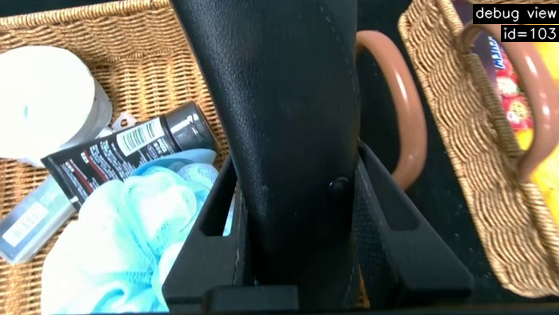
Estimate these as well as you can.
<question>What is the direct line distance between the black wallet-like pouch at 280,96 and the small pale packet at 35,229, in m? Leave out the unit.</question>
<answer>0.260</answer>
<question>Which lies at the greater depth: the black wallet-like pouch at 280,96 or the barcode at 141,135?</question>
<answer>barcode</answer>
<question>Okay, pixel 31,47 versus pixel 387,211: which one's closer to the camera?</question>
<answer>pixel 387,211</answer>
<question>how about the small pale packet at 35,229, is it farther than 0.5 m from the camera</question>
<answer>no</answer>
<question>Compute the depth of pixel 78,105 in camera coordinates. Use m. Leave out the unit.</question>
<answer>0.242</answer>
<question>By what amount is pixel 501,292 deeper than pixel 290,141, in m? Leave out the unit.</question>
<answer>0.148</answer>
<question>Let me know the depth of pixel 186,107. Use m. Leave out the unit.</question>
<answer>0.226</answer>
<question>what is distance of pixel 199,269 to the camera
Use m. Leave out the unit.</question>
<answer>0.070</answer>
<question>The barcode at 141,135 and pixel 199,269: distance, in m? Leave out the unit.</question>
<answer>0.178</answer>
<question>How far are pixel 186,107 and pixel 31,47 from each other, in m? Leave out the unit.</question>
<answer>0.165</answer>
